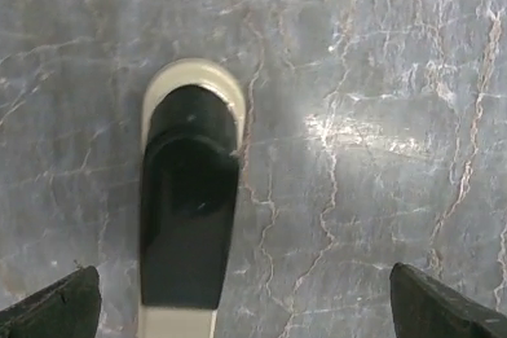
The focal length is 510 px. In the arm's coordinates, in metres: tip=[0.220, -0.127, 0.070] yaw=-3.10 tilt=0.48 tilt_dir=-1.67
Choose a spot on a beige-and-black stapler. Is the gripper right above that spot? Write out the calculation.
Beige-and-black stapler: at (184, 251)
Where the gripper would land: (233, 202)
Offset right in the picture ≈ -0.018 m
Offset up in the picture ≈ 0.008 m (as if seen from straight overhead; perspective puts the point's pixel below the landing spot)
Picture right, in the arm's axes = (cos(yaw), sin(yaw)) = (cos(-3.10), sin(-3.10)) = (-0.999, -0.042)
Picture up, in the arm's axes = (-sin(yaw), cos(yaw)) = (0.042, -0.999)
Move = offset right × picture right + offset up × picture up = -0.018 × (-0.999, -0.042) + 0.008 × (0.042, -0.999) = (0.018, -0.007) m
Goal = tip + move = (0.220, -0.127) + (0.018, -0.007) = (0.238, -0.134) m
Length of the move = √(0.018² + (-0.007)²) = 0.019 m
Lined up (within 0.02 m)? 0.019 < 0.02, so yes
